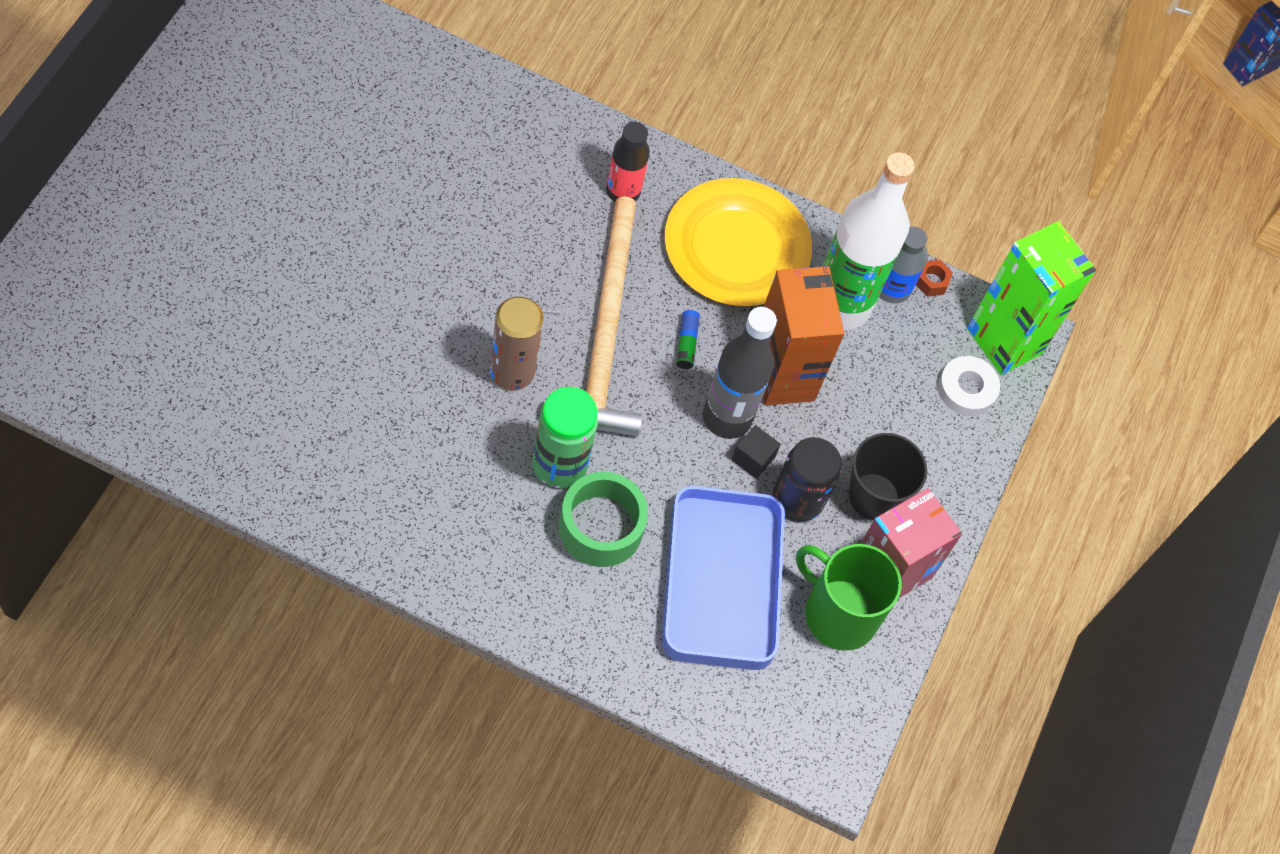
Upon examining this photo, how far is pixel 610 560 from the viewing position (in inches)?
86.29

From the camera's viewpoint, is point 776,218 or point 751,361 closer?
point 751,361

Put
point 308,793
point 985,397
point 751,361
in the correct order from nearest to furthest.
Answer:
point 751,361
point 985,397
point 308,793

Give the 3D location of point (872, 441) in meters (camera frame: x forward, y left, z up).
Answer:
(2.235, -0.263, -0.016)

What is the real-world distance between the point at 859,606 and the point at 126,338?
2.920 ft

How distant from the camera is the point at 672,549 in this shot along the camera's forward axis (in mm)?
2196

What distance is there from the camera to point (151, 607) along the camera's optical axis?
9.669 ft

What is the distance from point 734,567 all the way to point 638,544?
113 mm

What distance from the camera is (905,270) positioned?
2.34 m

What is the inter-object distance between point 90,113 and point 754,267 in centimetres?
82.0

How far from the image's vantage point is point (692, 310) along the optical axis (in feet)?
7.69

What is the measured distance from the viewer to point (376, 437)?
2244 mm

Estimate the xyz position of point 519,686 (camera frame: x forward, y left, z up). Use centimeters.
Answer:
(296.2, 18.1, -39.0)

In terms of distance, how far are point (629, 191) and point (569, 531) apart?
0.47 m

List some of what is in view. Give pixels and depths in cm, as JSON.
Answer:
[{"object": "nut", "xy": [937, 271], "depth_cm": 242.5}]

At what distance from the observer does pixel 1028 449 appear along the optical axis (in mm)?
3248

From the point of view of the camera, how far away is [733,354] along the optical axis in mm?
2161

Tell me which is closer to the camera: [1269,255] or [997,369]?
[997,369]
